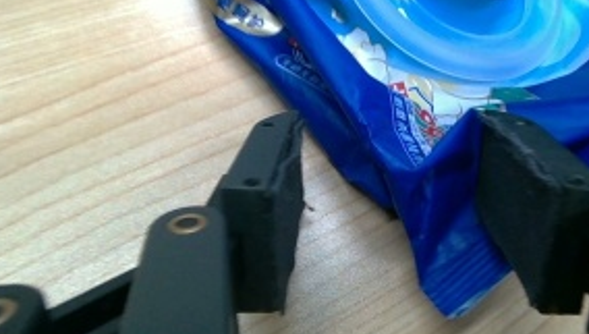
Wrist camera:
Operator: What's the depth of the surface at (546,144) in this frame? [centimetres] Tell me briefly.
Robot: The surface at (546,144) is at a depth of 7.4 cm.
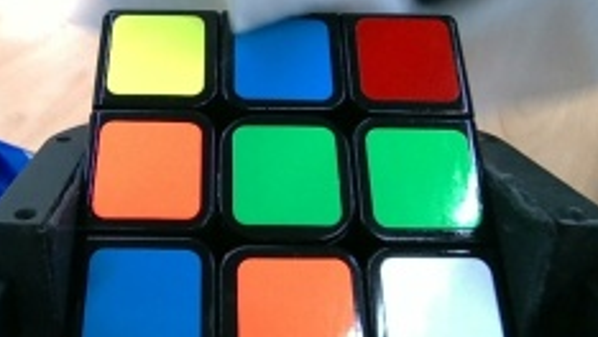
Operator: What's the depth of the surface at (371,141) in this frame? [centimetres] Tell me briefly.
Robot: The surface at (371,141) is at a depth of 9.0 cm.
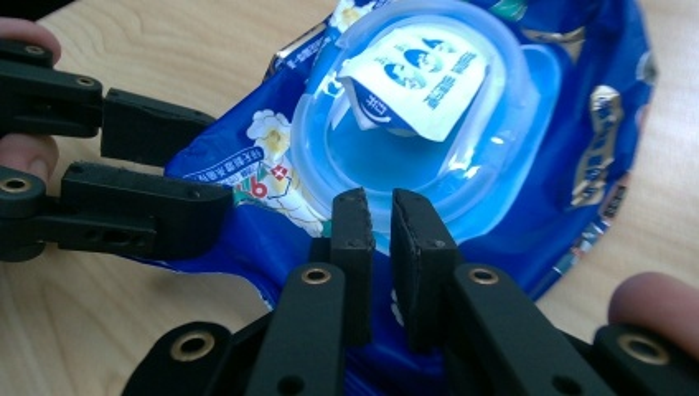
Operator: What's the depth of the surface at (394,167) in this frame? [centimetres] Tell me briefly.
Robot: The surface at (394,167) is at a depth of 10.7 cm.
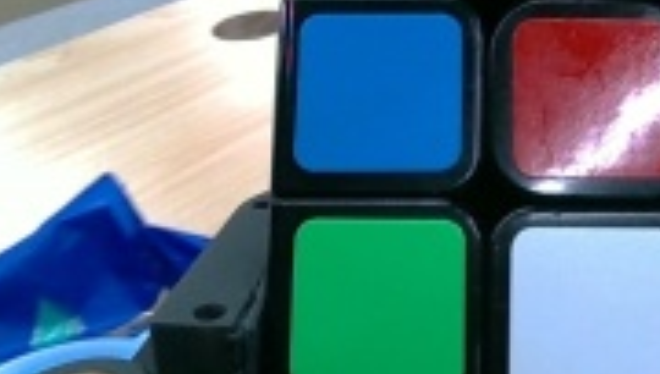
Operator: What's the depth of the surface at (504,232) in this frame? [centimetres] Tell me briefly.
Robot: The surface at (504,232) is at a depth of 7.4 cm.
